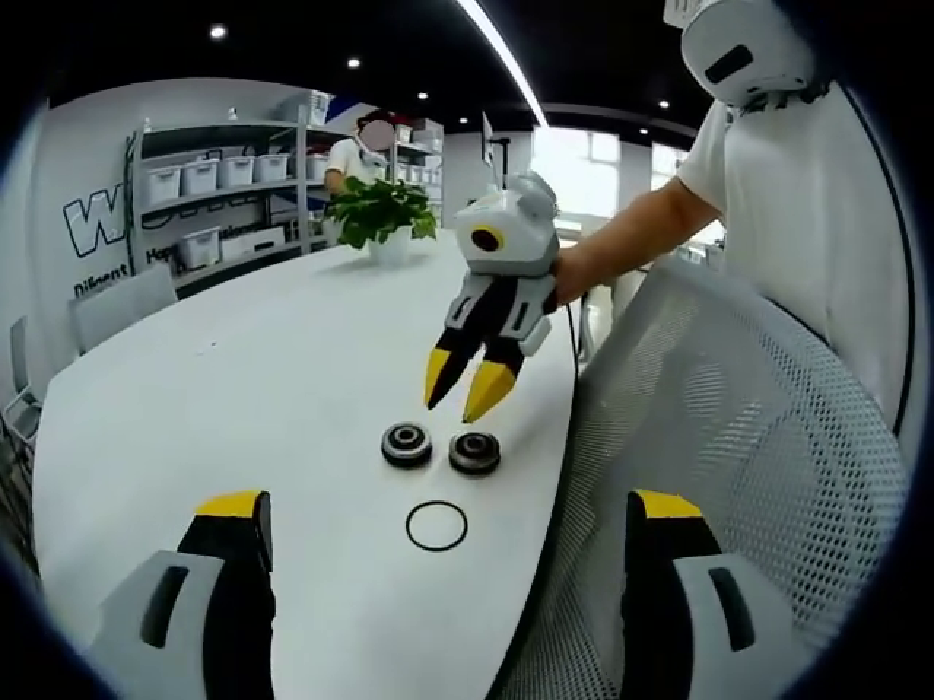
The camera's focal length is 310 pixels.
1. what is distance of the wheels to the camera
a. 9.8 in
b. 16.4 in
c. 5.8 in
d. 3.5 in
a
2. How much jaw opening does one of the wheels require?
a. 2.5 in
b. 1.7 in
b
